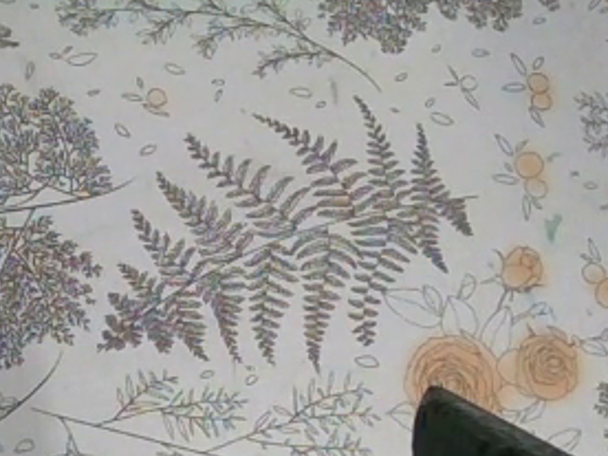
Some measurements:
1. What's the range from the camera to point (148, 159) in centimeters? No need to be exact. Say it as you would aloud.
thirty-six centimetres
2. Can you tell how far point (23, 80) is from the camera in centimeters? No need to be exact. Say it as you would aloud.
thirty-five centimetres
3. How far is point (556, 406) away from point (296, 150) in centimeters? No need to be exact. Say it as you would aloud.
fourteen centimetres
4. Can you tell how far point (307, 236) is from the camera in centimeters? No need to be exact. Say it as you would aloud.
thirty-seven centimetres
